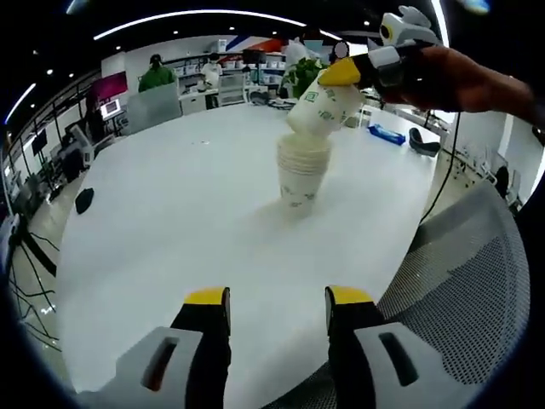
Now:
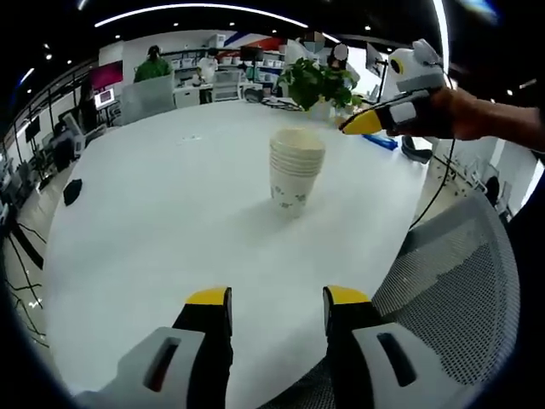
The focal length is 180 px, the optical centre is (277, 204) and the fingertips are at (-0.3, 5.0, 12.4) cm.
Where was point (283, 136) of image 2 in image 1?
[289, 137]
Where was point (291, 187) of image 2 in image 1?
[300, 187]
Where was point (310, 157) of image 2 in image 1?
[317, 155]
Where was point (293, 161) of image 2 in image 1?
[300, 160]
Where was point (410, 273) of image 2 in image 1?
[422, 269]
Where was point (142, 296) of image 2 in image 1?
[149, 299]
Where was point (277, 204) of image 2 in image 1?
[286, 203]
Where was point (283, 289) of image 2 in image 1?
[288, 290]
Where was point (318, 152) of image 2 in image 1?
[325, 149]
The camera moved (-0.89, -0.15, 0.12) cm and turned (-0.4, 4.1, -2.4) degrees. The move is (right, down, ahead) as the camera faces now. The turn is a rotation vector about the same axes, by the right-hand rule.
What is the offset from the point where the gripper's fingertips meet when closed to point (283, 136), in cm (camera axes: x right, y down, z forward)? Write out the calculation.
In image 1: (289, 137)
Lens distortion: small
Corrected for the turn = (289, 137) rotated by (0.4, -4.1, 2.4) degrees = (279, 136)
Disparity in x = 279 - 283 = -4 px, too small to triangulate
Estimated depth ≈ 24.1 cm
Right of the camera ≈ 0.8 cm
Down from the camera ≈ -9.5 cm
Offset = (right, down, depth) - fingertips = (0.8, -9.5, 24.1) - (-0.3, 5.0, 12.4) = (1.1, -14.5, 11.7) cm
If I closed now, would that point be between the fingertips? no
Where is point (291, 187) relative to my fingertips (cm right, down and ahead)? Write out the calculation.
In image 1: (300, 187)
Lens distortion: small
Corrected for the turn = (300, 187) rotated by (0.4, -4.1, 2.4) degrees = (288, 187)
Disparity in x = 288 - 291 = -3 px, too small to triangulate
Estimated depth ≈ 23.6 cm
Right of the camera = (x - centre x) · depth / focal length = (291 - 277) · 23.6 / 180 = 1.8 cm
Down from the camera = (y - centre y) · depth / focal length = (187 - 204) · 23.6 / 180 = -2.2 cm
Offset = (right, down, depth) - fingertips = (1.8, -2.2, 23.6) - (-0.3, 5.0, 12.4) = (2.1, -7.2, 11.2) cm
If I closed now, would that point be between the fingertips? no
